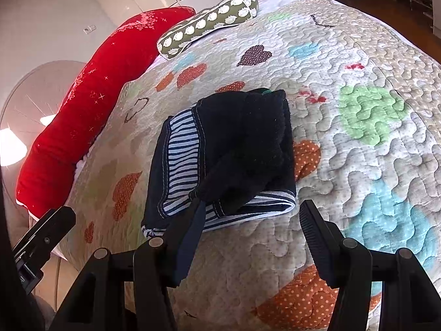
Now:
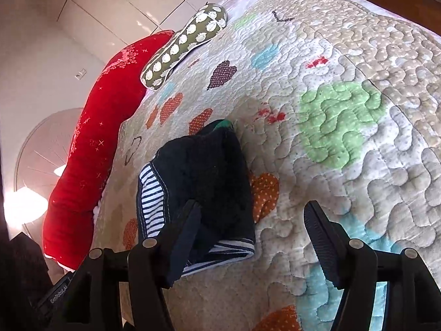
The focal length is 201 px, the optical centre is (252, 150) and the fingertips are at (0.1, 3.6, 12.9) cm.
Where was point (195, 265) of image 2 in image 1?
[224, 219]
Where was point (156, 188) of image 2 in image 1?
[191, 135]
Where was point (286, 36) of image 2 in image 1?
[326, 39]
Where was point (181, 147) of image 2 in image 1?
[236, 99]
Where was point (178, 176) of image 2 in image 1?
[224, 125]
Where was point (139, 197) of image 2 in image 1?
[166, 142]
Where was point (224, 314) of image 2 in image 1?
[249, 273]
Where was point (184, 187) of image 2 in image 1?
[228, 137]
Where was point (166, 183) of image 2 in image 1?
[206, 131]
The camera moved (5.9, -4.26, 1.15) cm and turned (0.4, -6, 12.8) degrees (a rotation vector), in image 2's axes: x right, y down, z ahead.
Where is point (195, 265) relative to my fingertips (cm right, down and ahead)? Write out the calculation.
Same point in image 1: (224, 219)
Lens distortion: too large to triangulate
Depth ~ 15.3 cm
Right of the camera ~ -5.0 cm
Down from the camera ~ 10.3 cm
Offset = (right, down, depth) - fingertips = (-5.0, 10.3, 15.3) - (0.1, 3.6, 12.9) = (-5.1, 6.7, 2.4) cm
Would the fingertips close on that exact spot? no
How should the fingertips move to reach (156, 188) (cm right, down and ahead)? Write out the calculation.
Same point in image 1: (191, 135)
Lens distortion: too large to triangulate
Depth ~ 19.0 cm
Right of the camera ~ -10.0 cm
Down from the camera ~ 4.0 cm
Offset = (right, down, depth) - fingertips = (-10.0, 4.0, 19.0) - (0.1, 3.6, 12.9) = (-10.1, 0.4, 6.1) cm
Would the fingertips close on that exact spot? no
